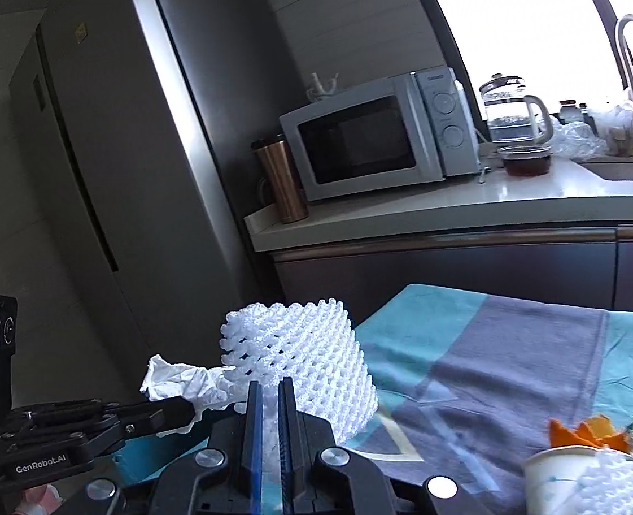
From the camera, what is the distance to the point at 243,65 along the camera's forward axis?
0.866 m

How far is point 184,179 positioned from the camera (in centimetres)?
69.1

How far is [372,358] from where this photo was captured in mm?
366

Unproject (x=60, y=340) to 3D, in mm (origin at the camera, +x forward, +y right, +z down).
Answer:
(1109, -1052, 313)

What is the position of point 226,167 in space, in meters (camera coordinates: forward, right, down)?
(0.762, -0.200, -0.211)

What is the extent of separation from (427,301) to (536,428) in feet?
0.817

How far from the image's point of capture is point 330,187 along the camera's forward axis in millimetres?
880

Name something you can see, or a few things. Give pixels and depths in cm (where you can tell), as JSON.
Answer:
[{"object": "foam net sleeve", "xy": [310, 362]}, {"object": "tissue", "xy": [186, 384], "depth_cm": 18.3}, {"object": "fridge", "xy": [152, 169], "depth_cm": 72.2}]

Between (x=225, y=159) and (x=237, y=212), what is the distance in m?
0.129

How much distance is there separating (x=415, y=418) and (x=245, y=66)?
3.144 feet

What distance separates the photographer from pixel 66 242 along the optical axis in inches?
42.73

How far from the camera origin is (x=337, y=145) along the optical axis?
0.832 metres

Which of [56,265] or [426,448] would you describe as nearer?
[426,448]

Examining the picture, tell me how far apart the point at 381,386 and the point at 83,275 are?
1232mm

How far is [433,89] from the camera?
0.676 m

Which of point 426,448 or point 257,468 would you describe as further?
point 426,448

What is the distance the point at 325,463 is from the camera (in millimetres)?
72

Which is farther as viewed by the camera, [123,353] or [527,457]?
[123,353]
